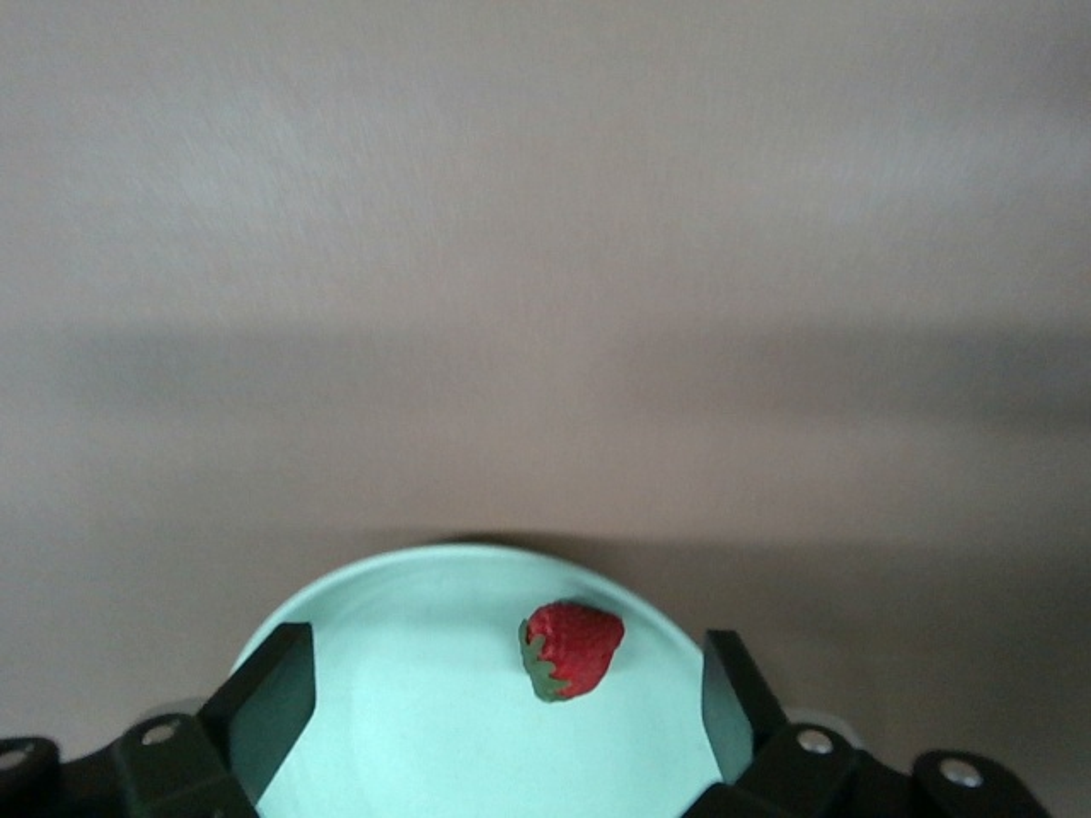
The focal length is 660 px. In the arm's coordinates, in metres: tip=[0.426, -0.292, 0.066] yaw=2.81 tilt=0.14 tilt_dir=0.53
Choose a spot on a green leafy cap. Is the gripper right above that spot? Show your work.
Green leafy cap: pixel (541, 675)
Where the gripper would land: (536, 566)
Error right in the picture ≈ 0.003 m
Error up in the picture ≈ -0.030 m
Picture right, in the arm's axes = (cos(yaw), sin(yaw)) = (cos(2.81), sin(2.81)) = (-0.946, 0.326)
Picture up, in the arm's axes = (-sin(yaw), cos(yaw)) = (-0.326, -0.946)
Move = error right × picture right + error up × picture up = 0.003 × (-0.946, 0.326) + (-0.030) × (-0.326, -0.946) = (0.007, 0.029) m
Goal = tip + move = (0.426, -0.292) + (0.007, 0.029) = (0.433, -0.263) m
Length of the move = √(0.007² + 0.029²) = 0.030 m
Lined up (within 0.02 m)? 0.030 ≥ 0.02, so no
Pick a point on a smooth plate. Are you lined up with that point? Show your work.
Smooth plate: pixel (394, 718)
Where the gripper would land: (536, 566)
Error right in the picture ≈ -0.059 m
Error up in the picture ≈ -0.071 m
Picture right, in the arm's axes = (cos(yaw), sin(yaw)) = (cos(2.81), sin(2.81)) = (-0.946, 0.326)
Picture up, in the arm's axes = (-sin(yaw), cos(yaw)) = (-0.326, -0.946)
Move = error right × picture right + error up × picture up = -0.059 × (-0.946, 0.326) + (-0.071) × (-0.326, -0.946) = (0.079, 0.048) m
Goal = tip + move = (0.426, -0.292) + (0.079, 0.048) = (0.505, -0.244) m
Length of the move = √(0.079² + 0.048²) = 0.092 m
Lined up (within 0.02 m)? 0.092 ≥ 0.02, so no
